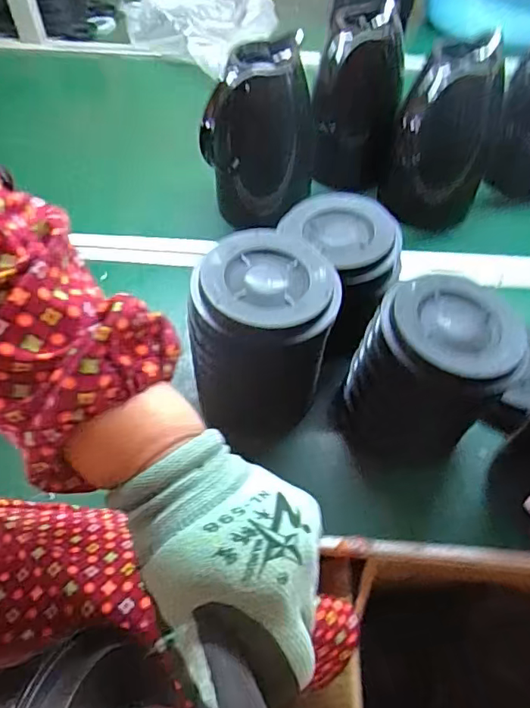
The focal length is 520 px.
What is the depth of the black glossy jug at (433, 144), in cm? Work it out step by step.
Opposite edges: (486, 33), (435, 233)
Physical size: about 25.9 cm
Apparent size = sqrt((486 - 435)^2 + (233 - 33)^2) = 206 px
Depth = focal length * physical size / apparent size = 520 * 25.9 / 206 = 65.4 cm
